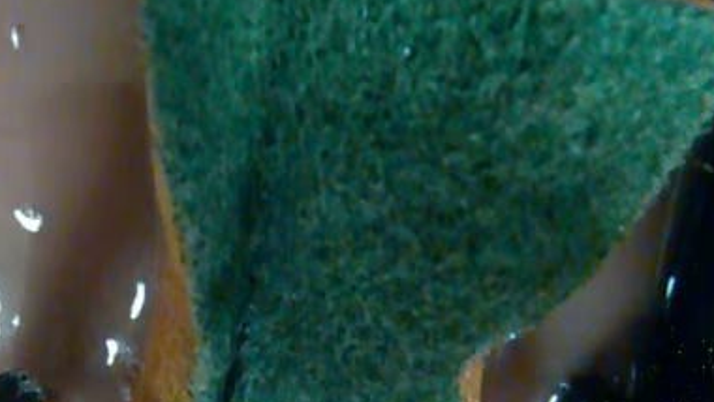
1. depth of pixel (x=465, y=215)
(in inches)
3.0
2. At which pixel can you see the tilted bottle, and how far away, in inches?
Not in the image
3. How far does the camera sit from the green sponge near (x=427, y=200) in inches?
3.0
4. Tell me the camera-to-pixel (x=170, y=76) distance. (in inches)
2.7
